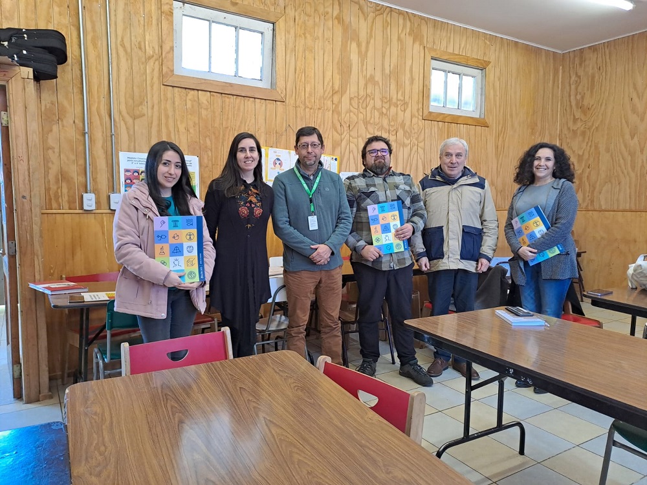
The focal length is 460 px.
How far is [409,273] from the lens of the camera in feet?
10.6

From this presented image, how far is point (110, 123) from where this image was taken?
3459 millimetres

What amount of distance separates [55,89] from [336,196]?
2.14 metres

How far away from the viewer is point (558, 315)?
10.0 ft

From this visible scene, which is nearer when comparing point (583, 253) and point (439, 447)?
point (439, 447)

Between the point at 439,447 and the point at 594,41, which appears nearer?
the point at 439,447

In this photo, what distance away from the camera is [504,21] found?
17.1ft

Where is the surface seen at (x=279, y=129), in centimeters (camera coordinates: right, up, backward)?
(-40, 103, -419)

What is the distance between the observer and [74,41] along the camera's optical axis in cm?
330

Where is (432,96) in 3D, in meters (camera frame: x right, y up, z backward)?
(1.25, 1.67, -5.30)

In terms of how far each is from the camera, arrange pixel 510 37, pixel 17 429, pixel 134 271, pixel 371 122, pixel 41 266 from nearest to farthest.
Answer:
pixel 17 429, pixel 134 271, pixel 41 266, pixel 371 122, pixel 510 37

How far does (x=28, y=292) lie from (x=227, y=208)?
1492 millimetres

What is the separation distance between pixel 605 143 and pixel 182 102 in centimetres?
525

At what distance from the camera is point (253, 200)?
262cm

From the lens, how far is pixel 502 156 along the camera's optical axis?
19.0 feet

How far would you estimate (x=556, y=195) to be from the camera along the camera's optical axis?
3.05m

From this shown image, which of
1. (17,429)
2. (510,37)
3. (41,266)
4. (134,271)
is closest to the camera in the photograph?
(17,429)

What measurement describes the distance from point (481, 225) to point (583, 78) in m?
4.13

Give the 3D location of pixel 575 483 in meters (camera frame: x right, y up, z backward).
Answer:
(1.13, -1.08, -2.07)

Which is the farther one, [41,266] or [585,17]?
[585,17]

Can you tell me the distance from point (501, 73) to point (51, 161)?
16.4 feet

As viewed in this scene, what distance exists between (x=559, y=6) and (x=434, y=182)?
3087mm

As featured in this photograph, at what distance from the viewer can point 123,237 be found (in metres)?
2.15
